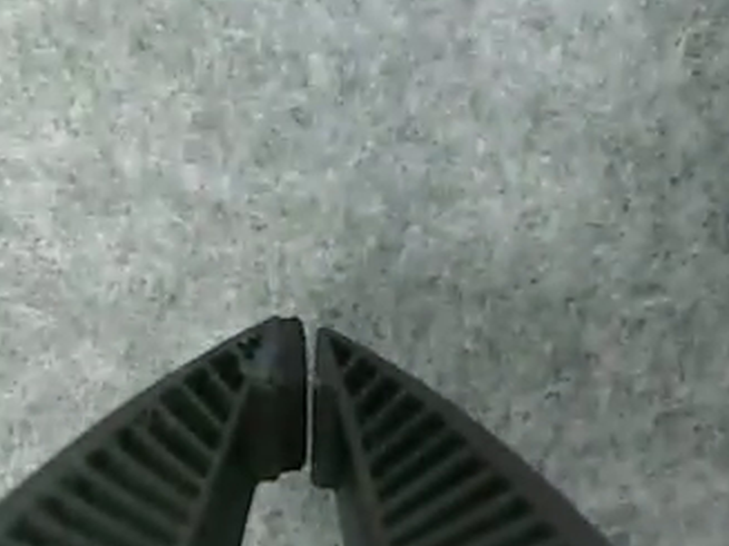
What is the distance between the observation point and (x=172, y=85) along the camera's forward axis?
0.453 ft

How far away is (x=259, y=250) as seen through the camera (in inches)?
5.42

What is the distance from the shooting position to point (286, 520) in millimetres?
138

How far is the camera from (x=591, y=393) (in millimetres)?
137

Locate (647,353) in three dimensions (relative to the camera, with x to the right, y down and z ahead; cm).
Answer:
(3.8, 1.1, 13.7)

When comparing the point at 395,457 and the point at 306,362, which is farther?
the point at 306,362

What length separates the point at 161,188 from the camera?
0.138 metres

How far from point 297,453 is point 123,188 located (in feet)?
0.144

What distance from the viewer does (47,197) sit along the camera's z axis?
0.453 ft

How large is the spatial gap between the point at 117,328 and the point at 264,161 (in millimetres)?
30

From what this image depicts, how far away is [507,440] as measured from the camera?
0.451 feet

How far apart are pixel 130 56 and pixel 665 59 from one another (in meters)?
0.074

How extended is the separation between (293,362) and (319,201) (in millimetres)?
25

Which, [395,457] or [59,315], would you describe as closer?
[395,457]

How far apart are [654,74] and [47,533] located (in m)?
0.096

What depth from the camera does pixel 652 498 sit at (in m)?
0.137

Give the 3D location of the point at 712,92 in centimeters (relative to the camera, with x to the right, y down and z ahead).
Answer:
(4.8, -2.5, 13.7)

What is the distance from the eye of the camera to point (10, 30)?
0.453ft

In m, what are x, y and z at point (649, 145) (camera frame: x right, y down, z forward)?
(0.039, -0.017, 0.137)

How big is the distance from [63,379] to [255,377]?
3.5 cm
